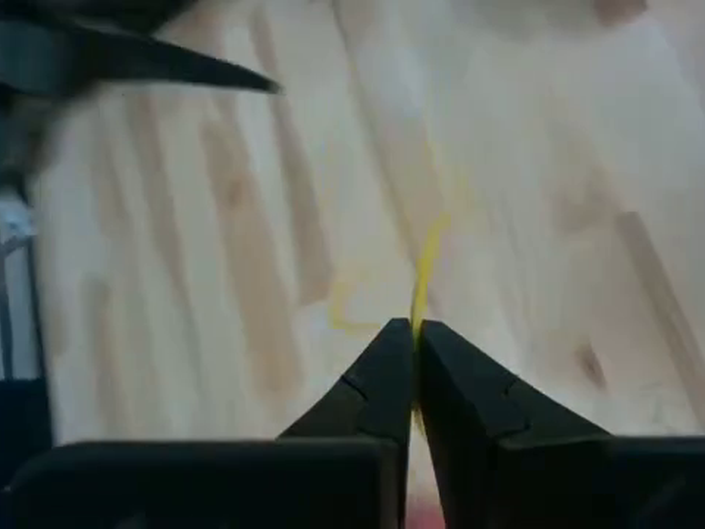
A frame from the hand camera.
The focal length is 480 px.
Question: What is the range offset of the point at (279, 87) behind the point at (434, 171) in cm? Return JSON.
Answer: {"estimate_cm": 6.7}

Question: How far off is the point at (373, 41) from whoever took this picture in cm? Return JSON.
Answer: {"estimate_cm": 31.7}

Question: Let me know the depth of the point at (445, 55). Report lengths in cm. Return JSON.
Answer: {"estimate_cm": 28.9}

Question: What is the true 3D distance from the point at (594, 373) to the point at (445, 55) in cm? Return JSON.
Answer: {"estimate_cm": 20.2}

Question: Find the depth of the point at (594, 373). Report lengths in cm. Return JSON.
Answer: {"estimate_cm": 23.2}

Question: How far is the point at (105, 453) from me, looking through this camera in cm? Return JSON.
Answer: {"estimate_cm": 3.5}

